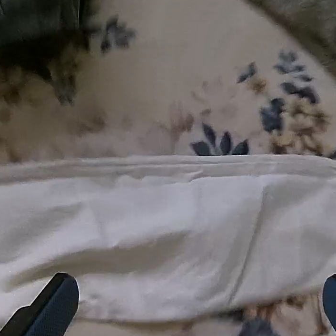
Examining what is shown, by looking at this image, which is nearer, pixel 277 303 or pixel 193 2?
pixel 277 303

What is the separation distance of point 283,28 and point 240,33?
0.226ft

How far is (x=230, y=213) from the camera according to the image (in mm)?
262

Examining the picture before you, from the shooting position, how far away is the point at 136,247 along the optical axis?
0.243 metres

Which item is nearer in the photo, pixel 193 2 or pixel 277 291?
pixel 277 291

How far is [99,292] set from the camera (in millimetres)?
231

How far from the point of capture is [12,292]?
8.63 inches

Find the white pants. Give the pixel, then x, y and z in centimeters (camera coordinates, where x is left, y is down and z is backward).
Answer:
(116, 230), at (4.5, 5.3, -24.5)

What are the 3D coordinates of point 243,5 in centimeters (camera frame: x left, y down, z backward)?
(-9.0, -21.2, -32.2)

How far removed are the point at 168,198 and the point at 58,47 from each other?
0.639 feet

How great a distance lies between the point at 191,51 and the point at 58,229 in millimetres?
221

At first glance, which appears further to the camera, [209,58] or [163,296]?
[209,58]

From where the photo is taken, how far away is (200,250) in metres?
0.250

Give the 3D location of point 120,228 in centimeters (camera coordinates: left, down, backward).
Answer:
(4.2, 5.2, -24.5)

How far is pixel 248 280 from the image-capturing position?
250mm

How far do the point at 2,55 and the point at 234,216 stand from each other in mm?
297

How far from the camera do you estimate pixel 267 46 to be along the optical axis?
31.3cm

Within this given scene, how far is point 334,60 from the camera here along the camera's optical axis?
1.085 ft
